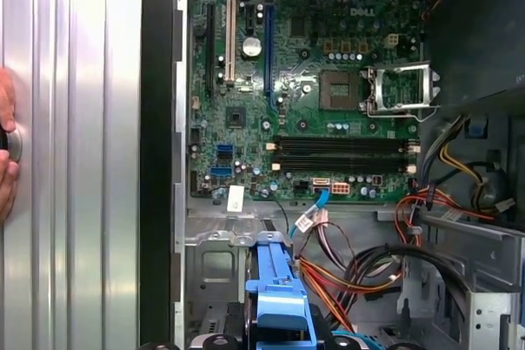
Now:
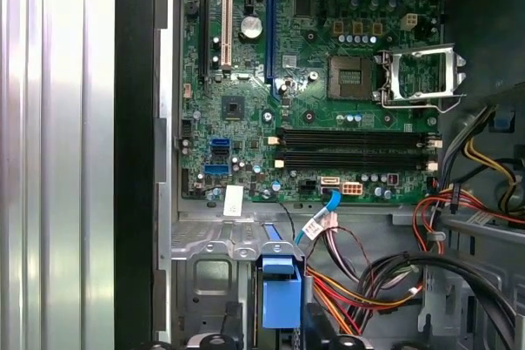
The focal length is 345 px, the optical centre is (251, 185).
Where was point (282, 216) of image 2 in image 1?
[279, 212]
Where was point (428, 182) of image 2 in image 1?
[409, 183]
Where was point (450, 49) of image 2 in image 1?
[427, 65]
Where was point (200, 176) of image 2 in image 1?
[207, 177]
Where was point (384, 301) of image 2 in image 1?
[367, 286]
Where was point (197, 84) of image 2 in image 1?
[204, 97]
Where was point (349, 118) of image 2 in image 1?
[338, 126]
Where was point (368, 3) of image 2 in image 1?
[355, 24]
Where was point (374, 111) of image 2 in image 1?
[360, 120]
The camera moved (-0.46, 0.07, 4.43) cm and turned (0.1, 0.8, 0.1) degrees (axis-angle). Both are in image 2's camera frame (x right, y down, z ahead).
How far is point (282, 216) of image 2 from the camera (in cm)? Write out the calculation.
Match in image 1: (279, 212)
Lens distortion: small
Corrected for the turn = (279, 212) rotated by (-0.1, -0.8, -0.1) degrees = (274, 213)
Shift in x = 274 - 282 = -8 px, too small to triangulate
Depth ≈ 33.6 cm
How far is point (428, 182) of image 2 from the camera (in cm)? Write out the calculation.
Match in image 1: (409, 183)
Lens distortion: small
Corrected for the turn = (409, 183) rotated by (-0.1, -0.8, -0.1) degrees = (403, 183)
Shift in x = 403 - 428 = -25 px
Pixels from centre = 403 - 251 = 152 px
Depth = (focal length × move right - pixels from centre × move ahead) / shift = (345 × (-0.46) - 152 × 4.43) / (-25) = (-158.7 - 673.36) / (-25) = -832.06 / (-25) = 33.3 cm
